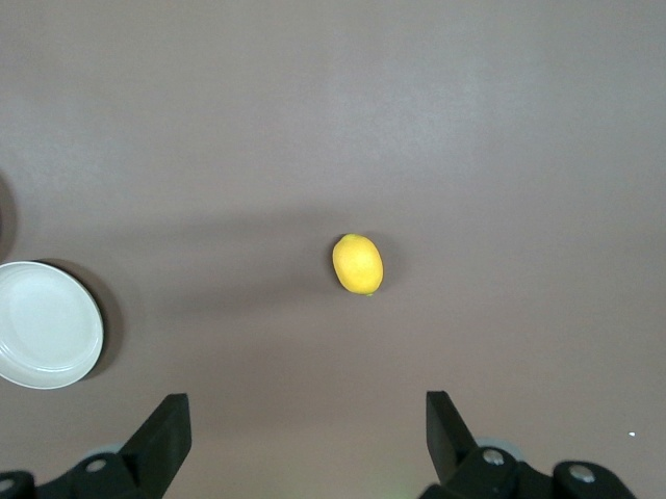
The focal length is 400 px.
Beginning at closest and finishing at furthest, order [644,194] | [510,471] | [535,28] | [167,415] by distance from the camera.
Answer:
[510,471]
[167,415]
[535,28]
[644,194]

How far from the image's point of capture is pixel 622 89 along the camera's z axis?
1.701ft

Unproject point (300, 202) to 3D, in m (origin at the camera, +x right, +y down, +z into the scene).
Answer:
(-0.049, -0.068, 0.562)

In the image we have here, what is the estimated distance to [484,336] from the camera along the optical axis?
598 mm

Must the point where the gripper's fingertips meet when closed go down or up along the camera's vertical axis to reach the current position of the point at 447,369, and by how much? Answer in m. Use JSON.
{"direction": "down", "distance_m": 0.121}

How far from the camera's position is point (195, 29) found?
51.7cm

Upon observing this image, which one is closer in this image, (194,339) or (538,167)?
(538,167)

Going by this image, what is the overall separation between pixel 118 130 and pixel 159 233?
15.0cm

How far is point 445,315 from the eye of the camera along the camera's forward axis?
593 millimetres

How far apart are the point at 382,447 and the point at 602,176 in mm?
518

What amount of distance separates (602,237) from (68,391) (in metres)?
0.843

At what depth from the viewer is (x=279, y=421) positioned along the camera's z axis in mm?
639

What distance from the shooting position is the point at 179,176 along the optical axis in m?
0.559

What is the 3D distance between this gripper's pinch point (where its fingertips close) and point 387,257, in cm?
42.4

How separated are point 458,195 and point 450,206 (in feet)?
0.059

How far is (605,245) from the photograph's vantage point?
56.4cm

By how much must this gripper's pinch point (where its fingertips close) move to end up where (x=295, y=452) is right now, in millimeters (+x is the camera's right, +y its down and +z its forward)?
(-55, 268, 487)

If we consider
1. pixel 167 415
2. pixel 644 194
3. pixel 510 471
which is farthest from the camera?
pixel 644 194

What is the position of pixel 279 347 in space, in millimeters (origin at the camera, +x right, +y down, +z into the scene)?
(-85, 147, 612)

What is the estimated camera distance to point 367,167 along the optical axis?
1.803 feet

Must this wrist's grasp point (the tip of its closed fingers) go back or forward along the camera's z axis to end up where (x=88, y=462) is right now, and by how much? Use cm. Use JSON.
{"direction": "back", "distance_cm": 6.1}

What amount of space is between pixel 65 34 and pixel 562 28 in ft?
2.105

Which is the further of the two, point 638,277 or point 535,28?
point 638,277

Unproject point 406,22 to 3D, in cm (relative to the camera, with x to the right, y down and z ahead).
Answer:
(9.0, -29.1, 50.8)

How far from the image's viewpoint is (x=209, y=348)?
615 mm

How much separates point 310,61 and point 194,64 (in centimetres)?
15.4

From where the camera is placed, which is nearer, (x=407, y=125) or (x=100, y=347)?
(x=407, y=125)
